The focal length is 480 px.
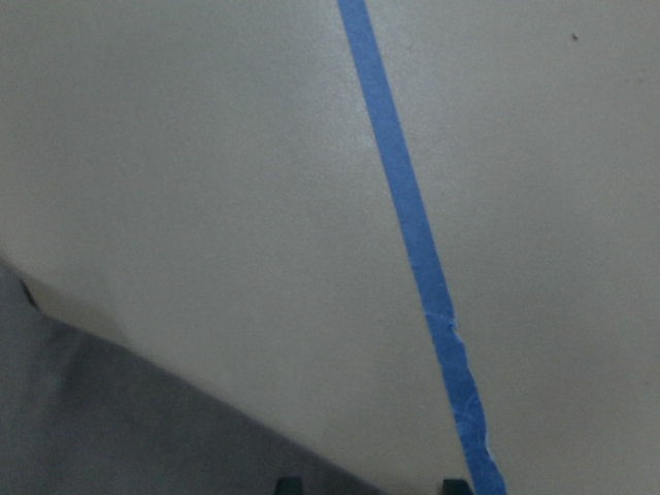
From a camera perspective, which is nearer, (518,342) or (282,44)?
(518,342)

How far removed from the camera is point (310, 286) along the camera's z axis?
0.170 metres

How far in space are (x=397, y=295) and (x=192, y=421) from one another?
0.084 m

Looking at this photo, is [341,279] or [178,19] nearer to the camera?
[341,279]

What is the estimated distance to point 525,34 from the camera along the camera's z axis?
0.180 m

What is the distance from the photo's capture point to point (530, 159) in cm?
17.3

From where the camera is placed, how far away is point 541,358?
0.529ft

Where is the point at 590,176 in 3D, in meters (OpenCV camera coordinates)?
(0.093, -0.025, 0.170)

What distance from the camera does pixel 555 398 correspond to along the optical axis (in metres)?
0.159

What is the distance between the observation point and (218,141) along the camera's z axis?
0.593ft

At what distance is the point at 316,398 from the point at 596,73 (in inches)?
6.14

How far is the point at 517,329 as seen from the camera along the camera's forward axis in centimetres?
16.3

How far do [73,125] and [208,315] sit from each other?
0.303 feet

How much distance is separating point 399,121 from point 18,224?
0.489 ft

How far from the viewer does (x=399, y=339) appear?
0.542 feet

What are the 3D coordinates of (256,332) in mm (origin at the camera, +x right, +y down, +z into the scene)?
(-27, 31, 169)

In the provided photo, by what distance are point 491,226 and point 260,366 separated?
9.5cm

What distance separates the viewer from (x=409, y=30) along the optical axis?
18.3 cm

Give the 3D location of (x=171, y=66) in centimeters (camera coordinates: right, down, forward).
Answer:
(-6.2, -7.0, 18.7)

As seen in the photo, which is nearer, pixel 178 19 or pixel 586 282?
pixel 586 282
